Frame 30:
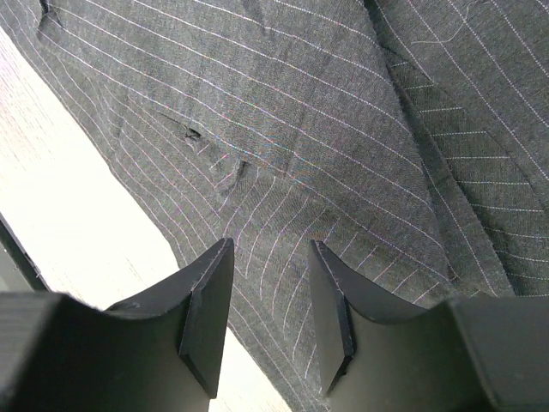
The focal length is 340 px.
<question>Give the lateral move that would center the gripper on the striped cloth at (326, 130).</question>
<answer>0.028 m right</answer>
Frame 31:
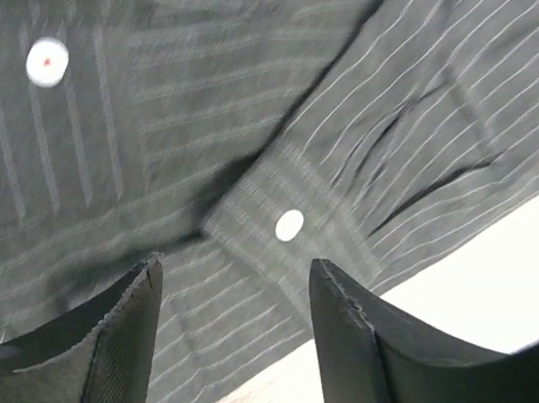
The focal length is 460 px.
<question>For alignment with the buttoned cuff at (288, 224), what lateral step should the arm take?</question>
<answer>0.021 m right</answer>
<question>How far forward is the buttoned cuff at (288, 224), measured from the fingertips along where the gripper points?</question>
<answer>0.048 m</answer>
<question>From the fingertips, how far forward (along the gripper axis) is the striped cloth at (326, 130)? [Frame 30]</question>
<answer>0.054 m</answer>
